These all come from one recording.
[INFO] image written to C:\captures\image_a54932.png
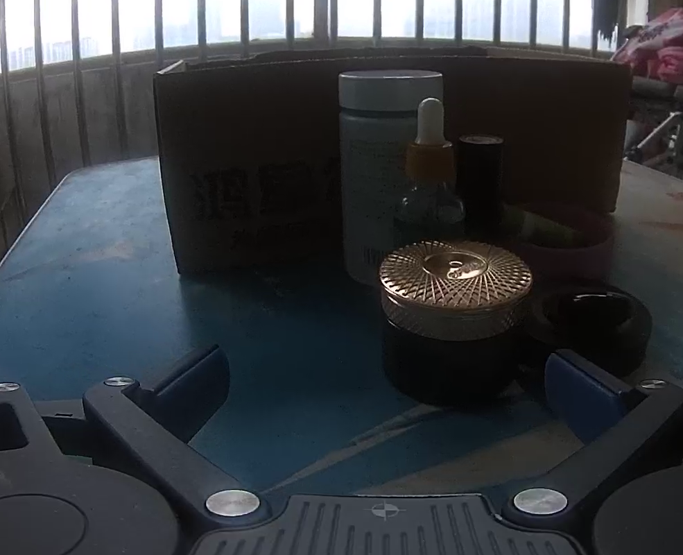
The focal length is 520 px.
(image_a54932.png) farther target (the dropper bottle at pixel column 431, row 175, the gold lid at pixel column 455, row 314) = dropper bottle
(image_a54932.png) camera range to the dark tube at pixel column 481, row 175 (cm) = 25
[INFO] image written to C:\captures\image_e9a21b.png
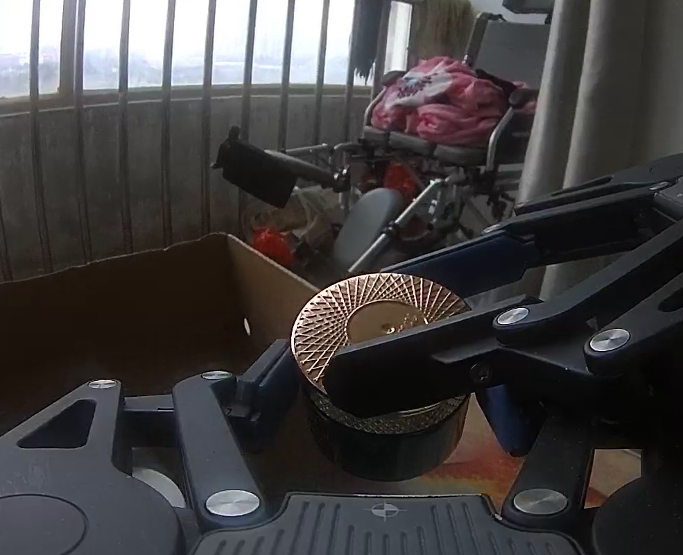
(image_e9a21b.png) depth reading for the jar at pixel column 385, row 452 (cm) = 14
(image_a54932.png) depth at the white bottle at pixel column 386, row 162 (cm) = 24
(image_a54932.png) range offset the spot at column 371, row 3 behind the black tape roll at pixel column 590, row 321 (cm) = 131
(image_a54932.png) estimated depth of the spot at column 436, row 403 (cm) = 19
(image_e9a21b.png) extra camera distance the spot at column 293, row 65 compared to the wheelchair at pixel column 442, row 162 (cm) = 41
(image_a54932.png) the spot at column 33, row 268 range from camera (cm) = 30
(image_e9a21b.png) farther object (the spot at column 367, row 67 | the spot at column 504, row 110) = spot at column 367, row 67
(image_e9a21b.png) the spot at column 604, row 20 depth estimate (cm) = 82
